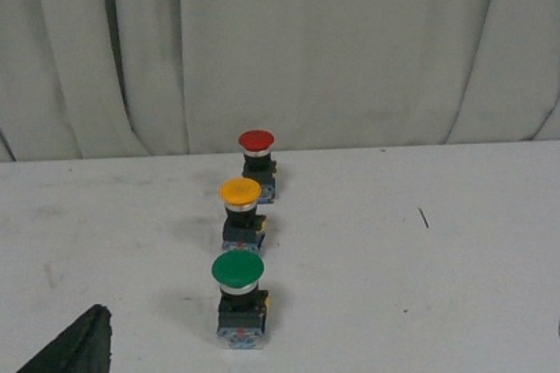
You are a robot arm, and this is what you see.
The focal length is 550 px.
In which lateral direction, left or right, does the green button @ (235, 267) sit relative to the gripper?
left

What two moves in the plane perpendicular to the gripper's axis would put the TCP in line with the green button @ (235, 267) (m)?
left by 0.035m; down by 0.186m

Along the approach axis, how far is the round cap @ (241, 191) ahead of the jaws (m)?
0.352m

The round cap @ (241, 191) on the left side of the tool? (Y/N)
Y

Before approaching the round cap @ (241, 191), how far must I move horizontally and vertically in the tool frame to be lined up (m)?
left by 0.037m; down by 0.186m

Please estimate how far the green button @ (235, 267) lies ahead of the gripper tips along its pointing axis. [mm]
243mm

